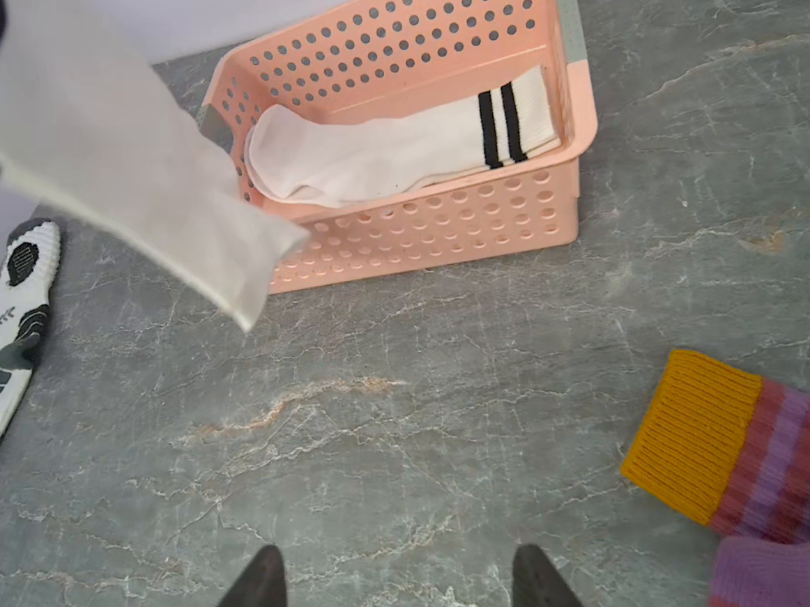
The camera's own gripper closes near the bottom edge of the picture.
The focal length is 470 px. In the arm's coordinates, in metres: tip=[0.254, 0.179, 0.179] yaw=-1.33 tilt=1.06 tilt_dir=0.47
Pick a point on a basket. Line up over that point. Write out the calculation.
Basket: at (477, 19)
Where the gripper would land: (529, 602)
Error right in the picture ≈ 0.022 m (measured in the arm's xy plane; from this camera angle, the point appears left of the landing spot)
Error up in the picture ≈ 0.358 m
Picture right, in the arm's axes = (cos(yaw), sin(yaw)) = (cos(-1.33), sin(-1.33)) = (0.238, -0.971)
Picture up, in the arm's axes = (-sin(yaw), cos(yaw)) = (0.971, 0.238)
Move = error right × picture right + error up × picture up = 0.022 × (0.238, -0.971) + 0.358 × (0.971, 0.238) = (0.353, 0.064) m
Goal = tip + move = (0.254, 0.179) + (0.353, 0.064) = (0.607, 0.243) m
Distance to move = √(0.353² + 0.064²) = 0.359 m
Lined up to begin with (within 0.02 m)? 0.359 ≥ 0.02, so no
